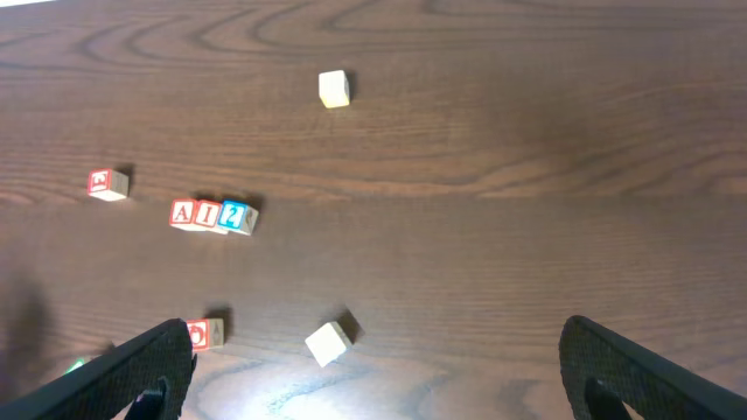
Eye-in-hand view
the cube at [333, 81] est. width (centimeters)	4
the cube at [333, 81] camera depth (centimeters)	44
